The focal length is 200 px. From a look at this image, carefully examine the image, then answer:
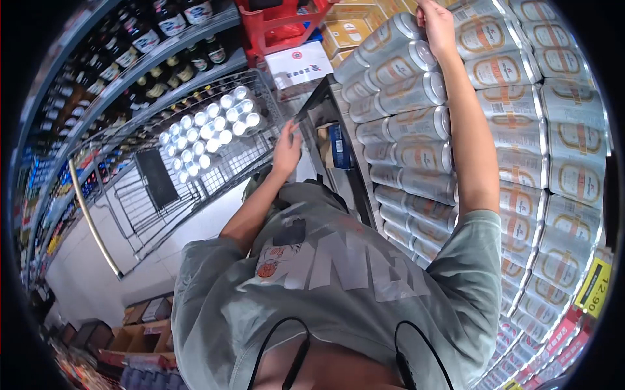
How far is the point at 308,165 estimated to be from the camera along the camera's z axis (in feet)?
4.621

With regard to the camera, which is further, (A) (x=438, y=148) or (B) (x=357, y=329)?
(A) (x=438, y=148)

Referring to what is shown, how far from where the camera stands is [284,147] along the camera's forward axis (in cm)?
48.3

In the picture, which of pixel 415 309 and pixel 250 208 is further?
pixel 250 208

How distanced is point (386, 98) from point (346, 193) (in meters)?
0.659

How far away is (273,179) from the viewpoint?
0.487m

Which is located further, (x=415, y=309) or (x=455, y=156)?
(x=455, y=156)

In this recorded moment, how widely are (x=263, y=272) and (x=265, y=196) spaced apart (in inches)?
10.27

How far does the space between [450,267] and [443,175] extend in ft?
0.590

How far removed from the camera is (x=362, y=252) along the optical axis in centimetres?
26.1

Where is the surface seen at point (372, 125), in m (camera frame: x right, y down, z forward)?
(0.154, -0.201, 0.484)

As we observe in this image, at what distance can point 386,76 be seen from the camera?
0.329m

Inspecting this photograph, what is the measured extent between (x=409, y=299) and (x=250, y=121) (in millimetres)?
759

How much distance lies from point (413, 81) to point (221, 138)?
706mm

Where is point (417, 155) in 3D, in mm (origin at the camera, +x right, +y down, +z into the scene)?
(209, -94, 361)

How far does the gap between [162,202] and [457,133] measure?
0.937 meters

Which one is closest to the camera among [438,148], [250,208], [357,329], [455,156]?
[357,329]

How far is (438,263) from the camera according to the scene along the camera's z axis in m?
0.254

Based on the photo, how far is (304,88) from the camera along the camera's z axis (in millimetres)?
1082

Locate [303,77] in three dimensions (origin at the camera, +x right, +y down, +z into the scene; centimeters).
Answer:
(-5.7, -68.5, 94.1)

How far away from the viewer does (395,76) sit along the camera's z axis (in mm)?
307

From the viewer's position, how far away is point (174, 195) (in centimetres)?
71.8

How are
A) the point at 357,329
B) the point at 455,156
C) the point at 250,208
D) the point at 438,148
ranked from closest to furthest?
1. the point at 357,329
2. the point at 455,156
3. the point at 438,148
4. the point at 250,208
